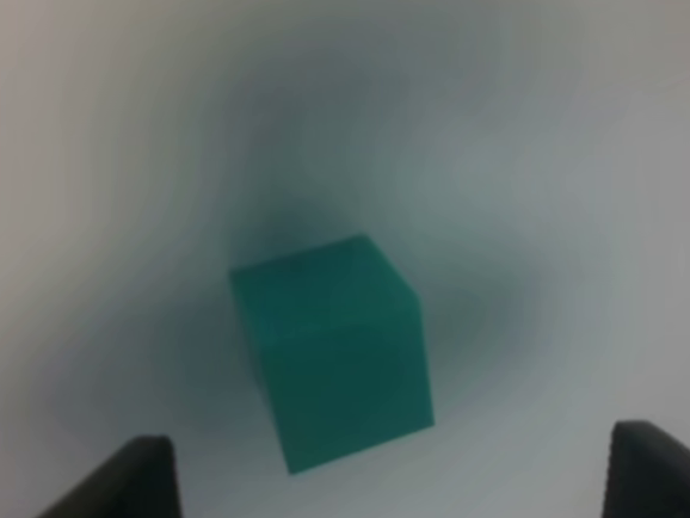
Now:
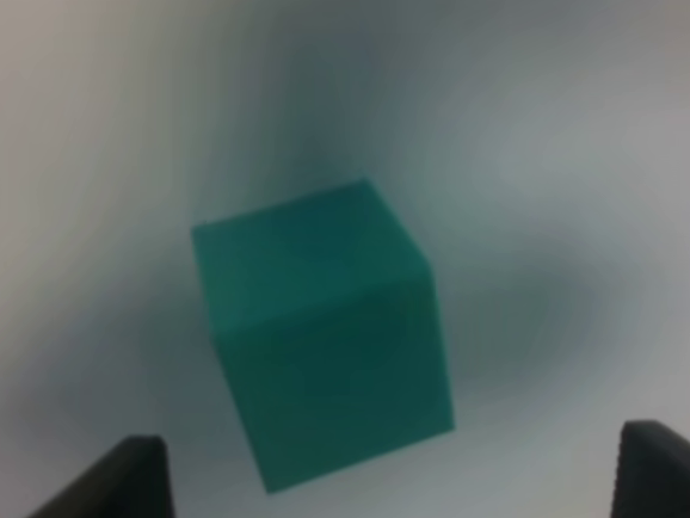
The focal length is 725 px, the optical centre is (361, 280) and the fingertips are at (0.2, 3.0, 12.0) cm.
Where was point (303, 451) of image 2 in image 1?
[315, 437]
